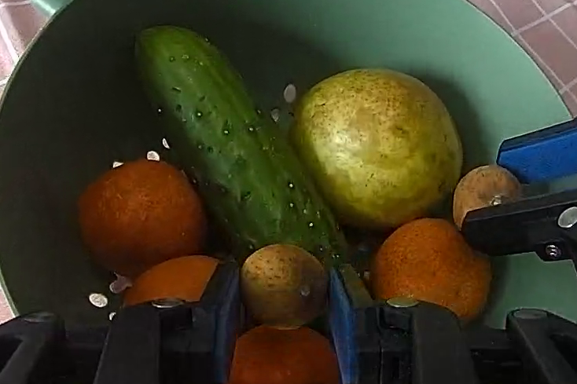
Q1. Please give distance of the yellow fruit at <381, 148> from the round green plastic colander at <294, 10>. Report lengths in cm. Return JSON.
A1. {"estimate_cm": 7.4}

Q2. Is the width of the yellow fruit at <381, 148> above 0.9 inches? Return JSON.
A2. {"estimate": true}

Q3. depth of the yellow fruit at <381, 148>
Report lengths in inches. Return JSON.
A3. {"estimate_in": 8.1}

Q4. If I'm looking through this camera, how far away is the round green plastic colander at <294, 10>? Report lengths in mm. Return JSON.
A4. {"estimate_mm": 242}

